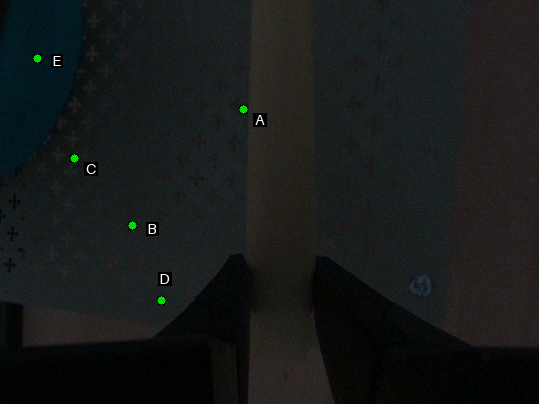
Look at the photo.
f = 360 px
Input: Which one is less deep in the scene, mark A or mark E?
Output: Mark E.
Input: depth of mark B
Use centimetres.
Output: 15.8 cm.
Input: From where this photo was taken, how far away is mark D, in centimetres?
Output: 15.6 cm.
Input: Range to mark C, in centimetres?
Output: 16.3 cm.
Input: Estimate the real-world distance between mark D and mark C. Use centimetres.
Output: 7.6 cm.
